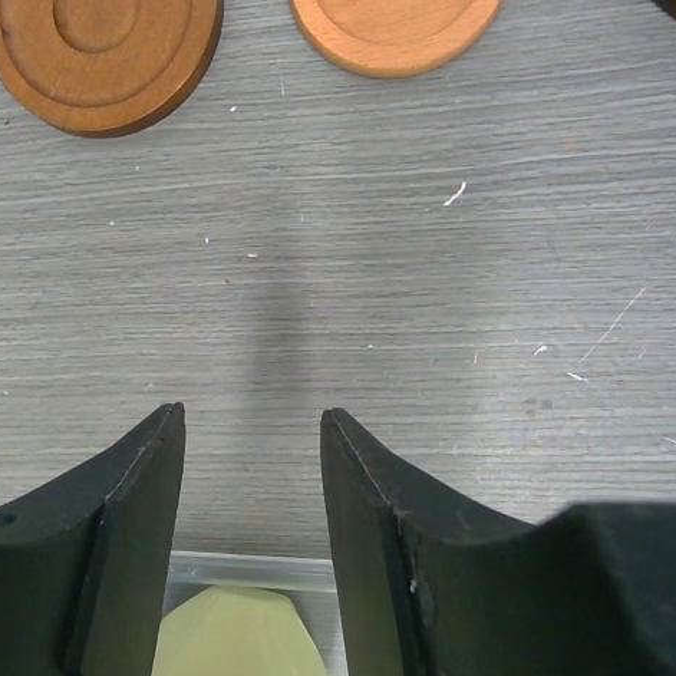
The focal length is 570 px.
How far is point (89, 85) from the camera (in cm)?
24.5
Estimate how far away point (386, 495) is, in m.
0.084
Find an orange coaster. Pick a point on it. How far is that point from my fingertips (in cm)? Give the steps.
Where the fingertips would meet: pixel (251, 418), depth ≈ 14.9 cm
Orange coaster: pixel (371, 36), depth ≈ 22.7 cm
Ahead = object depth - fingertip depth = 22.7 - 14.9 = 7.8 cm
Right of the fingertips ≈ 4.8 cm
Down from the fingertips ≈ -14.6 cm
Straight-line distance = √(ahead² + right² + down²) = √(7.8² + 4.8² + (-14.6)²) = 17.2 cm
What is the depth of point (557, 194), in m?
0.225
